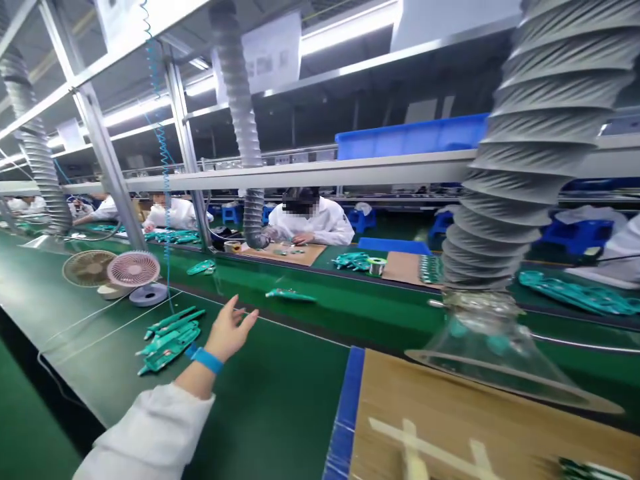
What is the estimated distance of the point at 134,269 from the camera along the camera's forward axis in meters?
0.472

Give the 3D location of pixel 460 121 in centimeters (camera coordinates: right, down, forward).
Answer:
(22.5, -26.8, 43.9)

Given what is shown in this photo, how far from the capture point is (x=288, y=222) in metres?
1.294

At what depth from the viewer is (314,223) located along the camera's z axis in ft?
4.212

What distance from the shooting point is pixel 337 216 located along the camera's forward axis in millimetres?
1295

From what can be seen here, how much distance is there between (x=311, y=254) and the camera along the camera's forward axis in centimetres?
103.8

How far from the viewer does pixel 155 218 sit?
5.063 feet

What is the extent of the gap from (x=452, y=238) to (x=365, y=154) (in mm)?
263

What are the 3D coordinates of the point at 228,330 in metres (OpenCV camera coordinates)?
(-0.151, 0.206, 0.326)

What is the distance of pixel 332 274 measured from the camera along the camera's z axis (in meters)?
0.863

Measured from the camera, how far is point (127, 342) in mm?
410

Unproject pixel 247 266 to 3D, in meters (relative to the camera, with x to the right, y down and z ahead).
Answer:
(-0.346, 0.171, 0.963)

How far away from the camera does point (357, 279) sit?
2.726 feet

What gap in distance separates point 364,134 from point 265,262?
70.5 centimetres
